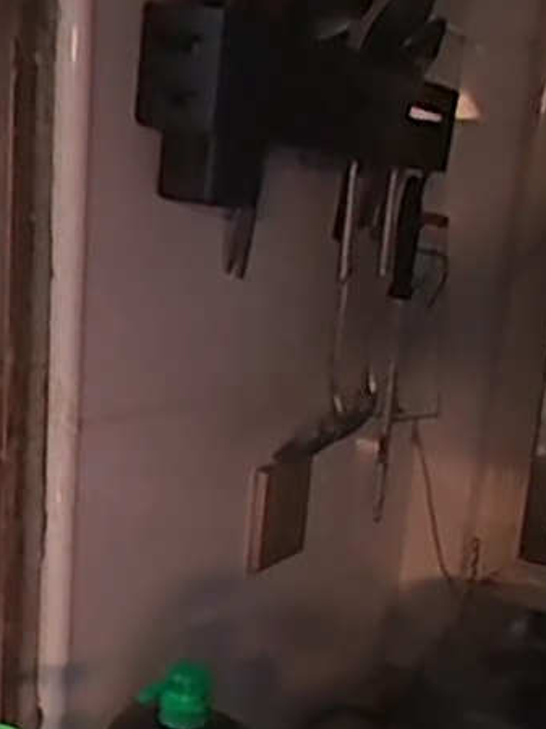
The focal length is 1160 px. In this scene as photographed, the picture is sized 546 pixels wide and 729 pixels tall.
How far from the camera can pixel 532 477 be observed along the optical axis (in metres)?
1.096

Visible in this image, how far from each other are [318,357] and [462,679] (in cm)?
27.6

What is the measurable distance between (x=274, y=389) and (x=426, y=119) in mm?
254

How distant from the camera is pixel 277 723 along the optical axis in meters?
0.970

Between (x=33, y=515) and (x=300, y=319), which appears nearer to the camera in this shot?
(x=33, y=515)

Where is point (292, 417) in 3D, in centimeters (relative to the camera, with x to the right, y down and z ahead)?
(1.5, 4.2, 91.9)

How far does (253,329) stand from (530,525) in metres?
0.389

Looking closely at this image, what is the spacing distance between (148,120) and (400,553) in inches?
26.06

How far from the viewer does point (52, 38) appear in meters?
0.663

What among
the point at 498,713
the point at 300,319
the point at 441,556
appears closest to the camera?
the point at 498,713

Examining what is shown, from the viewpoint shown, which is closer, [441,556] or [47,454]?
[47,454]

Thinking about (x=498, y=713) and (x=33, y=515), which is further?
(x=498, y=713)

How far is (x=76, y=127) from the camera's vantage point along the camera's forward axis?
675mm

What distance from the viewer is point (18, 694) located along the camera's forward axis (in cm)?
70.5

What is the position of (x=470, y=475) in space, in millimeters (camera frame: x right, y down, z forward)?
(198, 112, 1158)

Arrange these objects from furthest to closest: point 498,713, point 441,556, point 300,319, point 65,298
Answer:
1. point 441,556
2. point 300,319
3. point 498,713
4. point 65,298

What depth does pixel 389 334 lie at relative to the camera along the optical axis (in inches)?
36.86

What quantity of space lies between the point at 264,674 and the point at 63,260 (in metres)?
0.423

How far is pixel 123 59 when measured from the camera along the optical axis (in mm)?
695

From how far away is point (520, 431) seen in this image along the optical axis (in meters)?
1.104

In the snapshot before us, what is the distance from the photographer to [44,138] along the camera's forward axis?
66.6 centimetres

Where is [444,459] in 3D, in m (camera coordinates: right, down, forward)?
(0.171, 0.095, 1.151)

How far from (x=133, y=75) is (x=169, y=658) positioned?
0.383 meters
